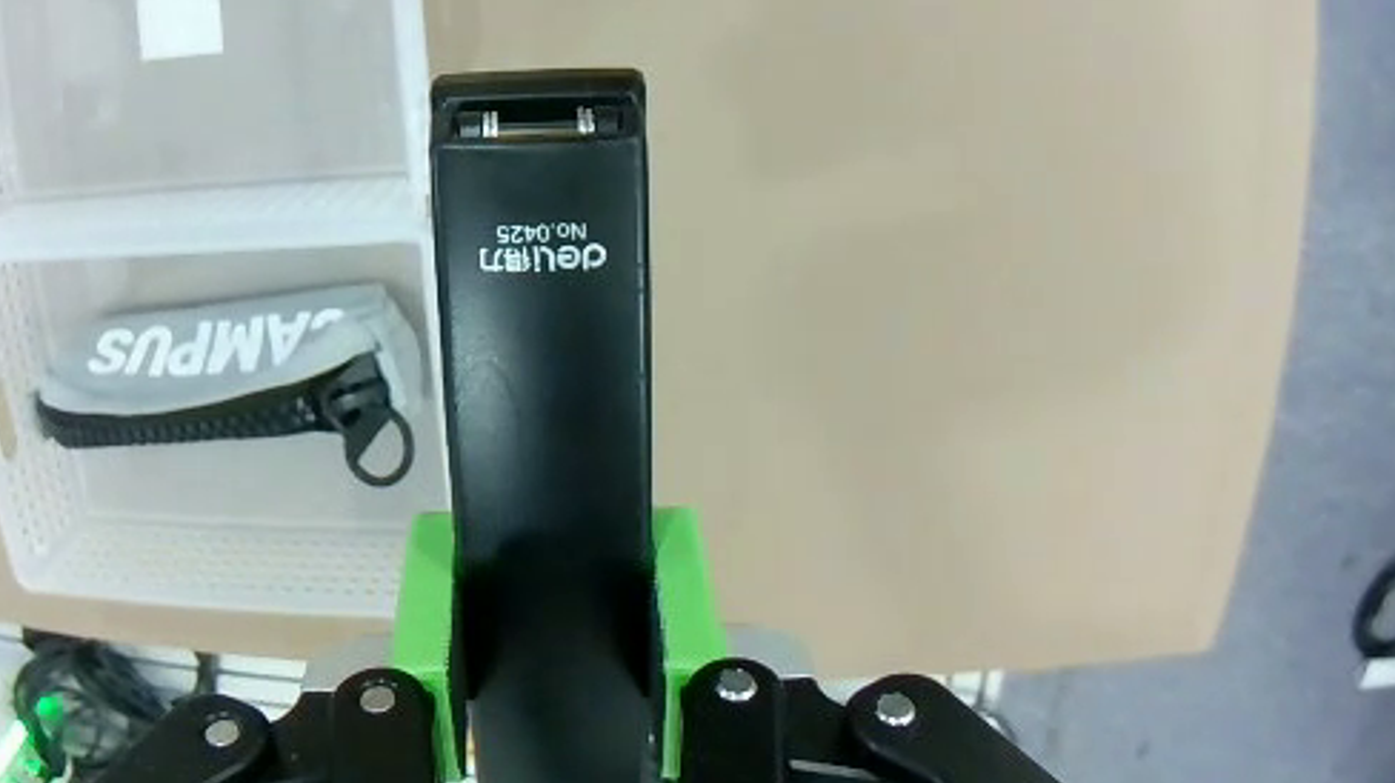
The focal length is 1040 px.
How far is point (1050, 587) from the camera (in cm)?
56.7
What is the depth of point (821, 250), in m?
0.528
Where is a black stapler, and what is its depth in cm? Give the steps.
Position in the image: (541, 467)
Opposite edges: (449, 454), (649, 448)
Span in pixels = √((649 - 449)² + (454 - 448)²) = 200 px
True span ≈ 2.4 cm
Distance = focal length × true span / span in pixels = 1040 × 2.4 / 200 = 12.5 cm
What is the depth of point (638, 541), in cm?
12.7
